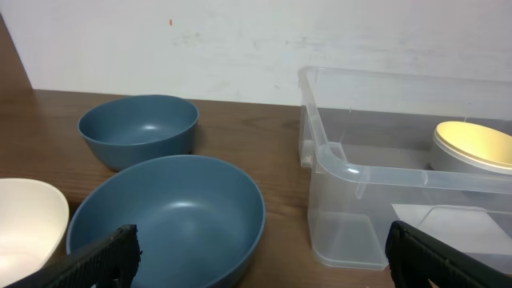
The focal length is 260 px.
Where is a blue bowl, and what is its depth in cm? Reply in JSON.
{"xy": [138, 129], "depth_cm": 46.1}
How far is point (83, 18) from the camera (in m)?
0.526
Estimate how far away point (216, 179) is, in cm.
31.0
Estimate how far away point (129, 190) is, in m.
0.283
